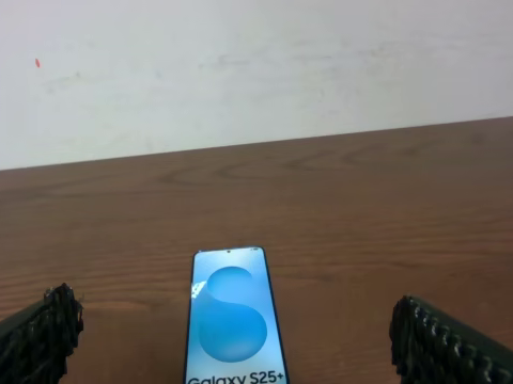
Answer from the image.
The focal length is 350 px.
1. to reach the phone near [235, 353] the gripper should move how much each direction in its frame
right: 0in, down: 6in and forward: 4in
